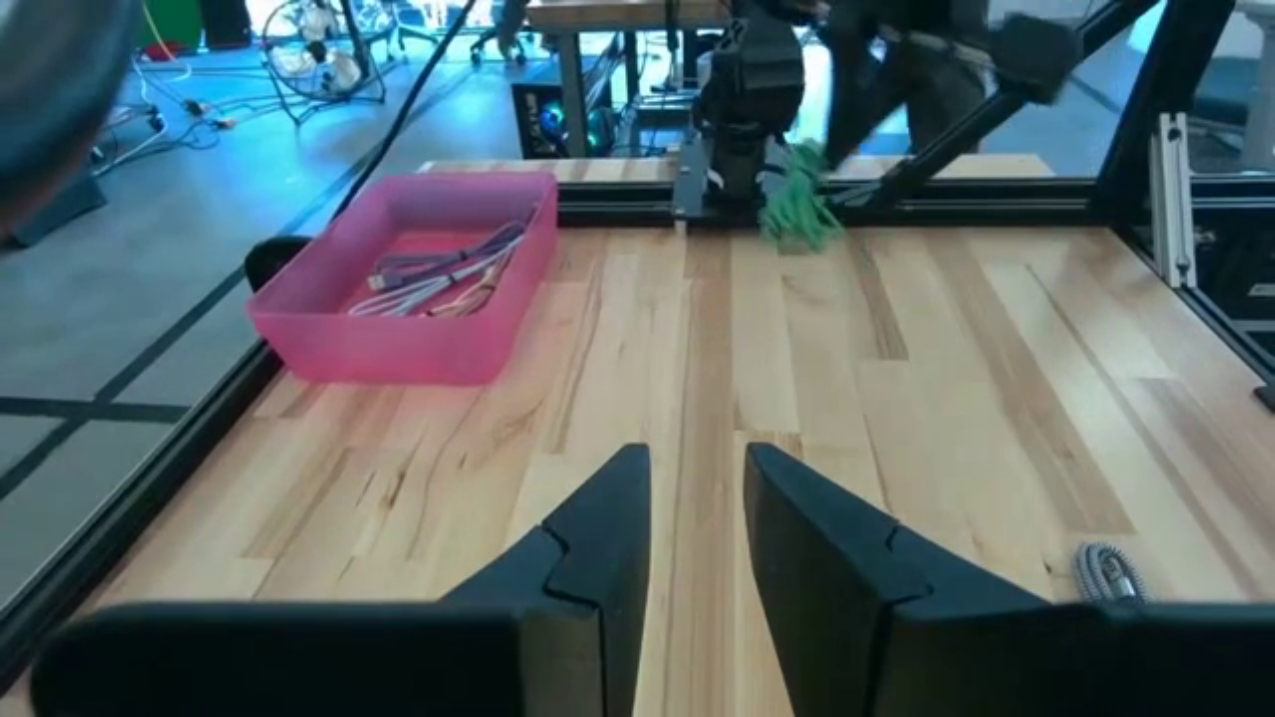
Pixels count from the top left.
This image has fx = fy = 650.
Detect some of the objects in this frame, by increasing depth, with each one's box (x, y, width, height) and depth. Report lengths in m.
1. gray braided cable: [1074, 542, 74, 61], 0.324 m
2. pink plastic bin: [249, 173, 309, 211], 0.520 m
3. white fan: [261, 0, 131, 102], 4.044 m

